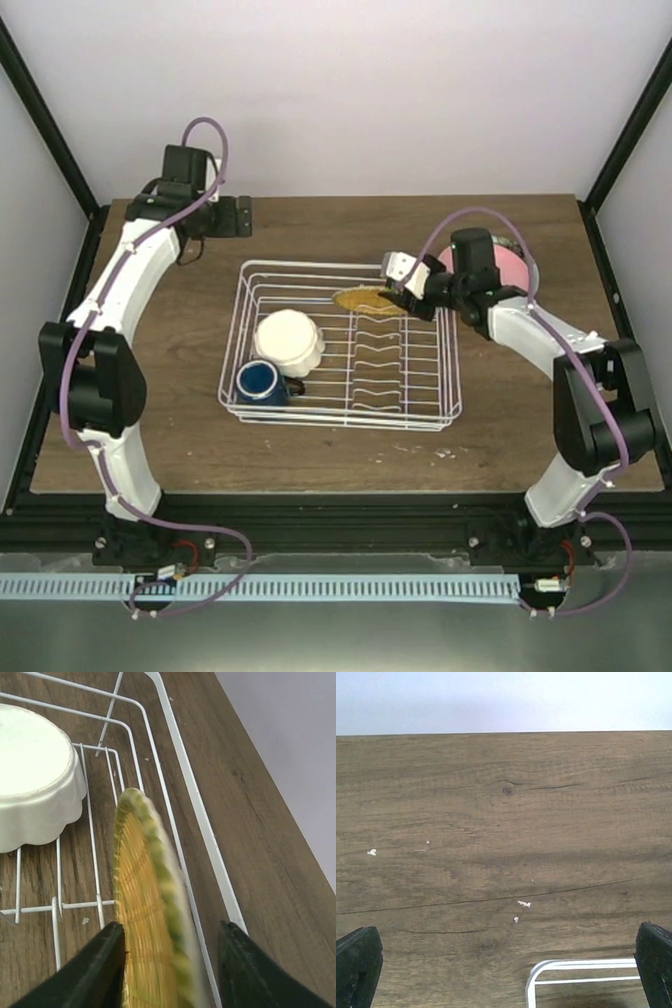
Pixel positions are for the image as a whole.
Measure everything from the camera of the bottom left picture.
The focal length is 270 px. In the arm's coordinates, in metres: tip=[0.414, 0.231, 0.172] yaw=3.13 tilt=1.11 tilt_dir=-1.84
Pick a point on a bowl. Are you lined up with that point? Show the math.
Bowl: at (8, 770)
Spot straight below the gripper: (78, 986)
Error right in the image ≈ -0.092 m
Error up in the image ≈ 0.131 m
Image right, in the arm's axes = (cos(yaw), sin(yaw)) = (cos(3.13), sin(3.13)) = (-1.000, 0.012)
Image up, in the arm's axes = (-sin(yaw), cos(yaw)) = (-0.012, -1.000)
Move = error right × image right + error up × image up = -0.092 × (-1.000, 0.012) + 0.131 × (-0.012, -1.000) = (0.090, -0.132) m
New position = tip + move = (0.414, 0.231) + (0.090, -0.132) = (0.504, 0.099) m
Distance to move = √(0.090² + (-0.132)²) = 0.160 m
Lined up (within 0.02 m)? 0.160 ≥ 0.02, so no
